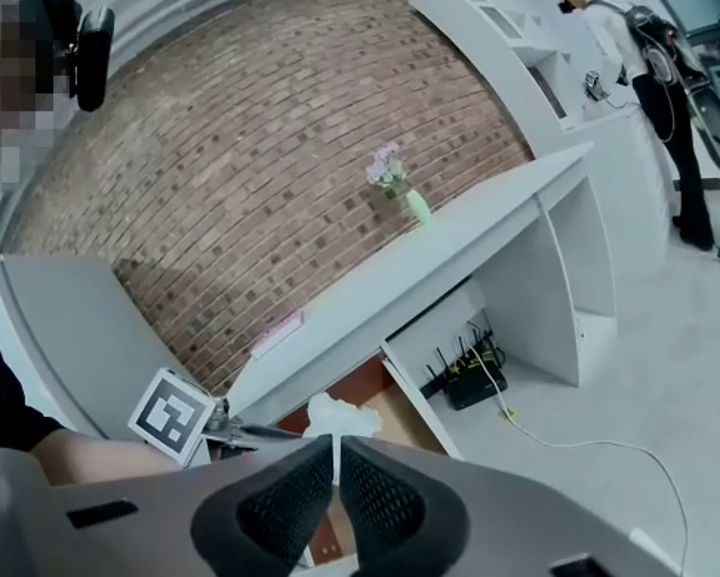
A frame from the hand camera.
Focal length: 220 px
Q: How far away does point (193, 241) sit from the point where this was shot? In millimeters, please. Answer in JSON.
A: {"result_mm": 850}
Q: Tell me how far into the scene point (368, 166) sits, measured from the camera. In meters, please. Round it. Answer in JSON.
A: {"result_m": 1.01}
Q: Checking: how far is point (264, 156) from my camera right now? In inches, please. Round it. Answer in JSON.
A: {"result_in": 35}
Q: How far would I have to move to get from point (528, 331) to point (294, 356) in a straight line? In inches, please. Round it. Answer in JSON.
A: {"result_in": 37}
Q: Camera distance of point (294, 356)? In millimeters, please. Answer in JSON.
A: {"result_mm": 409}
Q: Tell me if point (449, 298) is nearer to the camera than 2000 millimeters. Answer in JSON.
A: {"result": true}
